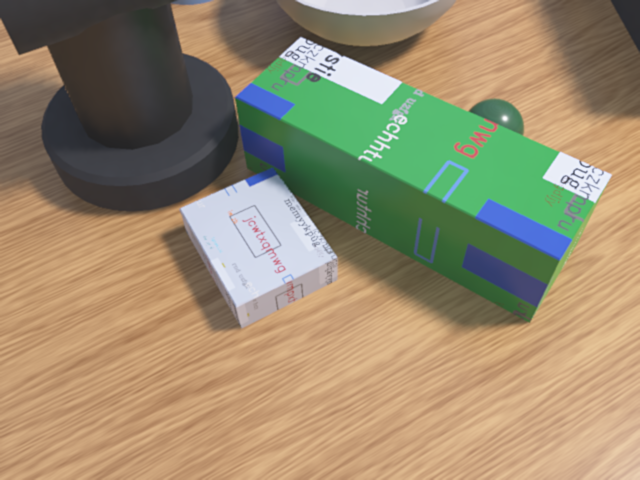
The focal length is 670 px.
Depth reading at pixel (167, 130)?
about 44.9 cm

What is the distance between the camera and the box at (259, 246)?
about 41.0 cm

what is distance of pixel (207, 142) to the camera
about 45.0 cm

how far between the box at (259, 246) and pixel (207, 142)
about 8.9 cm

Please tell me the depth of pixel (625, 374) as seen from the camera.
about 38.4 cm

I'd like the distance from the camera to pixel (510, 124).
about 44.8 cm

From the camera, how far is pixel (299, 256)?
about 40.5 cm

